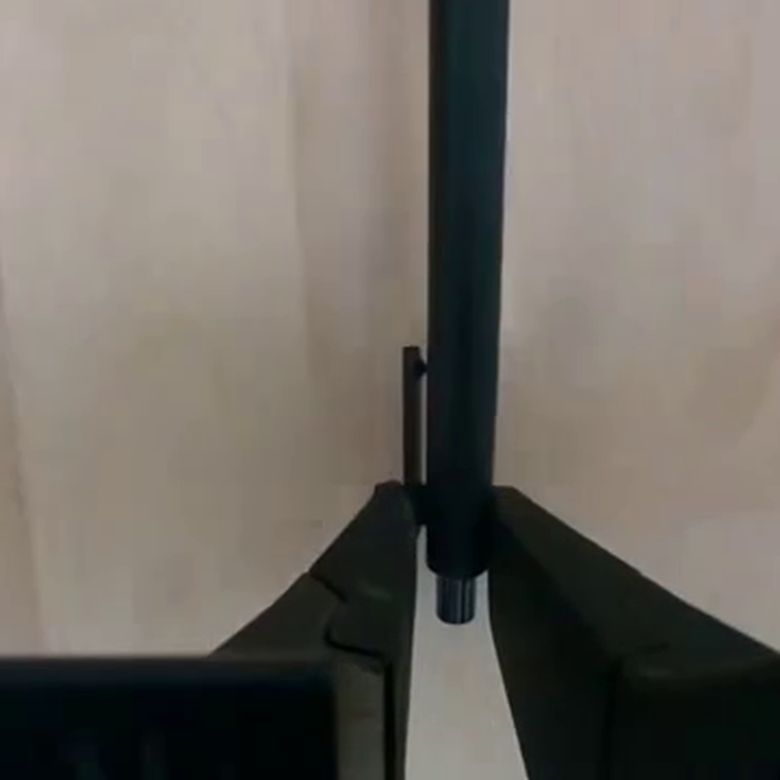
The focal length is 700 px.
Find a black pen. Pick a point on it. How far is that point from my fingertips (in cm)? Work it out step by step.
Where the fingertips would meet: at (446, 513), depth ≈ 10.9 cm
Black pen: at (469, 258), depth ≈ 9.7 cm
Ahead = object depth − fingertip depth = 9.7 − 10.9 = -1.2 cm
Right of the fingertips ≈ 0.2 cm
Down from the fingertips ≈ -3.7 cm
Straight-line distance = √(ahead² + right² + down²) = √((-1.2)² + 0.2² + (-3.7)²) = 3.9 cm
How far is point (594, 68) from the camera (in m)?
0.121
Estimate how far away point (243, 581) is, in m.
0.123
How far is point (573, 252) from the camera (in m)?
0.124
